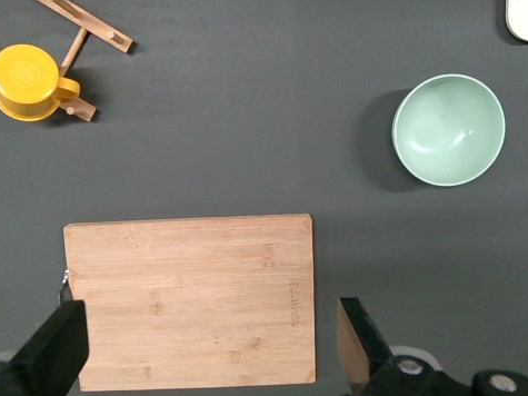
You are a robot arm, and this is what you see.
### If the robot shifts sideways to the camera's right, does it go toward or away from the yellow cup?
away from

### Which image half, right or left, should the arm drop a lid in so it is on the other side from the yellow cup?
right

